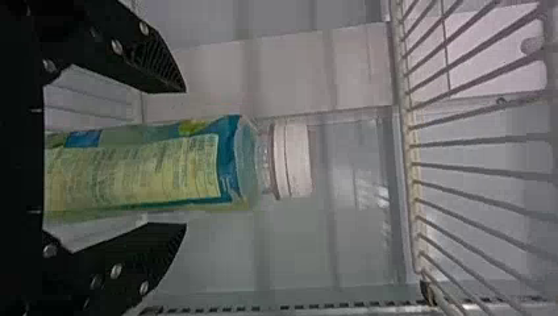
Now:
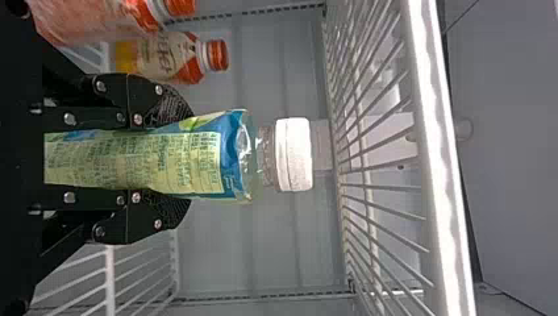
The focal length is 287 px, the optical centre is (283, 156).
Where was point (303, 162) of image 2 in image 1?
moved
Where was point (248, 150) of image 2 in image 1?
moved
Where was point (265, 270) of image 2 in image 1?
[283, 264]
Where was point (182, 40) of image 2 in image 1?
out of view
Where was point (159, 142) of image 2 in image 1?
moved
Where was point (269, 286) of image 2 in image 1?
[290, 287]
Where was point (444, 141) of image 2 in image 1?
out of view
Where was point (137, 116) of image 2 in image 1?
moved
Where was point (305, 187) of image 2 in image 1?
moved
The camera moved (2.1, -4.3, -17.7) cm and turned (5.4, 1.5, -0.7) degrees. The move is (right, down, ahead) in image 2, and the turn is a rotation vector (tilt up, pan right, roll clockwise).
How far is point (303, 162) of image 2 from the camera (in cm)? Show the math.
Match in image 1: it moved, so can't triangulate
Estimated depth ≈ 14.8 cm
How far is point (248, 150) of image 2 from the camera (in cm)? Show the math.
Match in image 1: it moved, so can't triangulate
Estimated depth ≈ 14.6 cm
